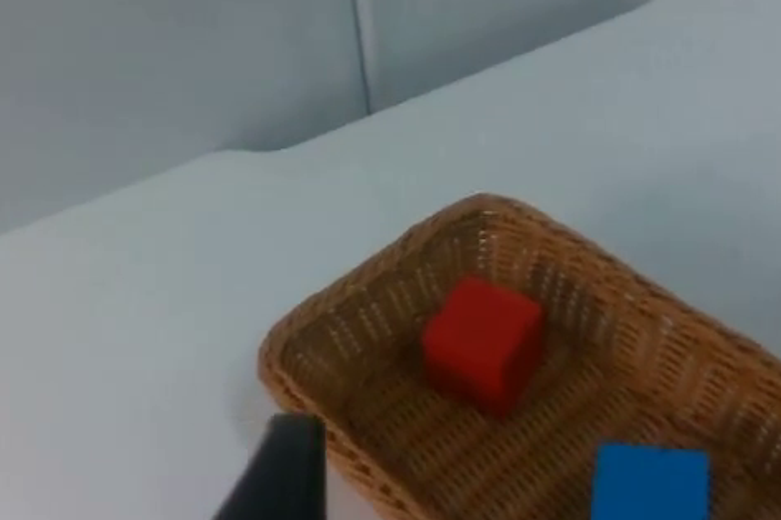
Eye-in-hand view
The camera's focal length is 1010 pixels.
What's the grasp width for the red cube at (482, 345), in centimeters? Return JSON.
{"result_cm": 6.7}

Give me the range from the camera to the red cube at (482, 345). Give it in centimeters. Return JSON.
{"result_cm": 54.3}

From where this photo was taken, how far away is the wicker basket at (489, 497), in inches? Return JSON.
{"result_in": 21.0}

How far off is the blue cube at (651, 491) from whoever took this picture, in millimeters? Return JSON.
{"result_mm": 95}

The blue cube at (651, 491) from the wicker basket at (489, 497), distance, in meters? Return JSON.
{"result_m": 0.461}

